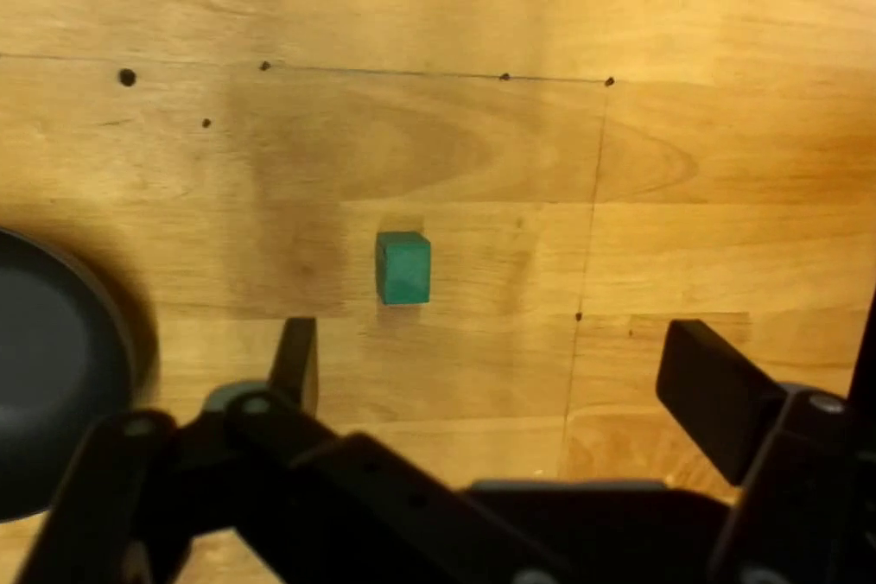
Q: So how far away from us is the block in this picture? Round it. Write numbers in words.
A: Thirty-seven centimetres
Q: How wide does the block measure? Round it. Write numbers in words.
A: Three centimetres
